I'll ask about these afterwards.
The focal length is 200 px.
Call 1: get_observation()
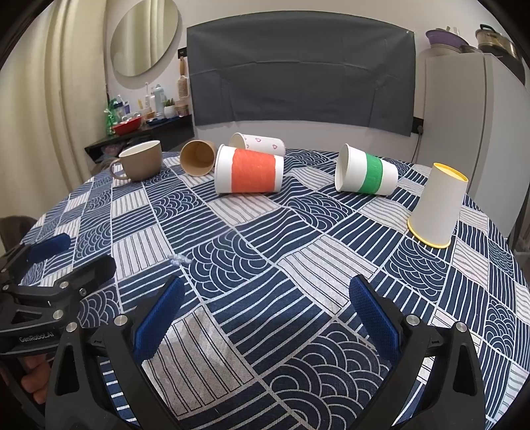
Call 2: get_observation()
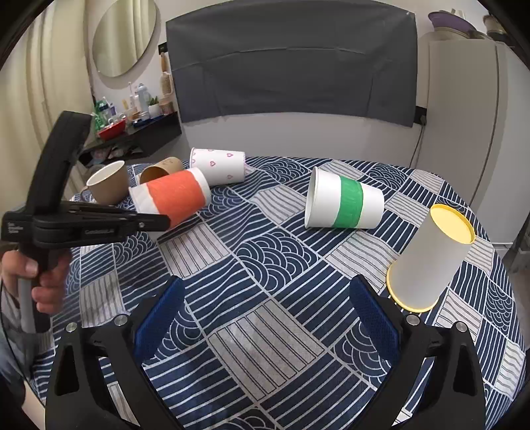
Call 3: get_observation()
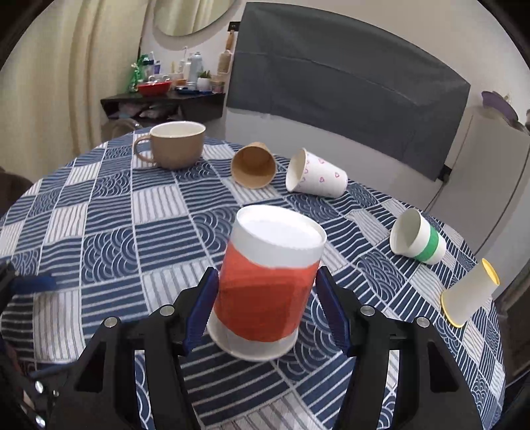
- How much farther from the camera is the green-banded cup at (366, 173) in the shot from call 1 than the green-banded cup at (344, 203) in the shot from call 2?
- 5 centimetres.
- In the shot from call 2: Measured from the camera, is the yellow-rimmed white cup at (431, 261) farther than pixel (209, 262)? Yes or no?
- No.
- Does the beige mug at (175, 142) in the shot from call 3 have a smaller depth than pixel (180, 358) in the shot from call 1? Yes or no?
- No.
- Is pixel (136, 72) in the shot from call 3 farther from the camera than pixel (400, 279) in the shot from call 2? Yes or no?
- Yes.
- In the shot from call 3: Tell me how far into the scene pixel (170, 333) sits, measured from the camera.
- About 6 centimetres.
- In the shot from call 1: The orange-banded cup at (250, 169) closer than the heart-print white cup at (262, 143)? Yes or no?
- Yes.
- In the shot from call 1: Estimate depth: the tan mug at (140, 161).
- About 34 centimetres.
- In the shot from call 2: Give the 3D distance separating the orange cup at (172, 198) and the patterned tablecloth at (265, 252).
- About 12 centimetres.
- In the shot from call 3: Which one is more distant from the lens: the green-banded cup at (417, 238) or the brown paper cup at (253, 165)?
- The brown paper cup.
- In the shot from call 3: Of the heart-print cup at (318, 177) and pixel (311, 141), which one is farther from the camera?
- Pixel (311, 141).
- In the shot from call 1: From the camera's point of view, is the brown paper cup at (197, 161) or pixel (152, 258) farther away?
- The brown paper cup at (197, 161).
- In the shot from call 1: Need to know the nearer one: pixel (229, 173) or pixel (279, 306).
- Pixel (279, 306).
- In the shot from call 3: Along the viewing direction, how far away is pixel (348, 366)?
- About 13 centimetres.
